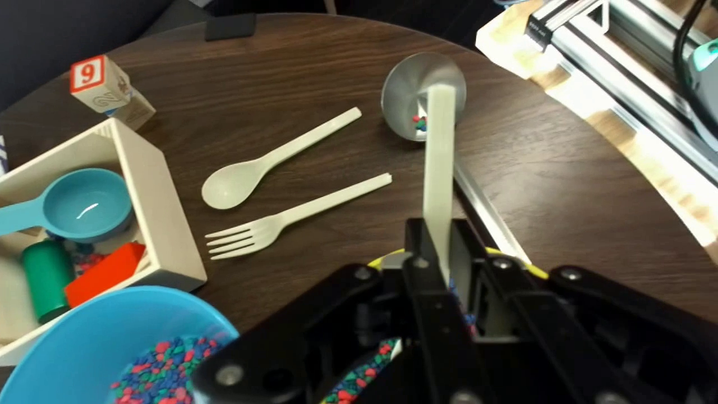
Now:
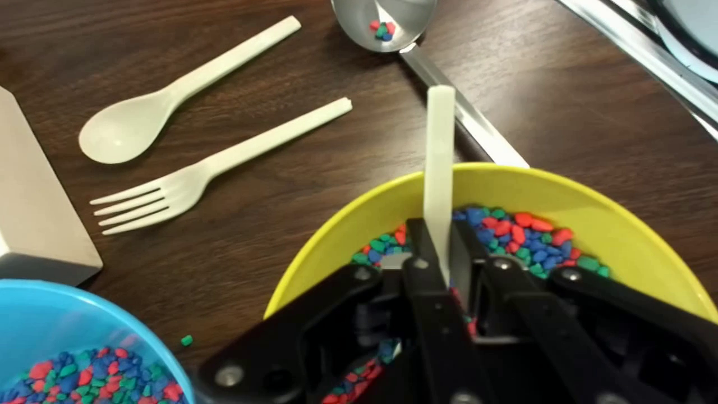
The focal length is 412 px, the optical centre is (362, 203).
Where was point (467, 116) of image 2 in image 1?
[476, 197]
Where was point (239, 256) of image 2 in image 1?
[298, 284]
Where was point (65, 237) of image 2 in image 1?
[186, 258]
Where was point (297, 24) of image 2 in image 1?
[359, 114]
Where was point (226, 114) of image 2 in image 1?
[301, 178]
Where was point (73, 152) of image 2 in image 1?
[197, 197]
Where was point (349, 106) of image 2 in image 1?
[389, 180]
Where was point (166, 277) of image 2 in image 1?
[247, 293]
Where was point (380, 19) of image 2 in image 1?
[419, 114]
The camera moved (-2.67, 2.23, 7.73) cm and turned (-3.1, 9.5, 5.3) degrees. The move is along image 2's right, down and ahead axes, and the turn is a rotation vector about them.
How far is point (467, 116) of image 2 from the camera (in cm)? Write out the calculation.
In image 1: (476, 197)
Lens distortion: small
With the camera's turn undone = (476, 197) rotated by (3.1, -9.5, -5.3) degrees = (403, 168)
Parallax in x = 403 - 467 = -64 px
Pixels from centre = 403 - 362 = 41 px
Depth = (focal length * move right - pixels from centre * move ahead) / parallax = (412 * (-2.67) - 41 * 7.73) / (-64) = (-1100.04 - 316.93) / (-64) = -1416.97 / (-64) = 22.1 cm
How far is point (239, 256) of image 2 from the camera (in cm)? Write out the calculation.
In image 1: (298, 284)
Lens distortion: small
With the camera's turn undone = (298, 284) rotated by (3.1, -9.5, -5.3) degrees = (234, 273)
Parallax in y = 273 - 256 = 17 px
Pixels from centre = 273 - 203 = 70 px
Depth = (focal length * move down - pixels from centre * move ahead) / parallax = (412 * 2.23 - 70 * 7.73) / 17 = (918.76 - 541.1) / 17 = 377.66 / 17 = 22.2 cm
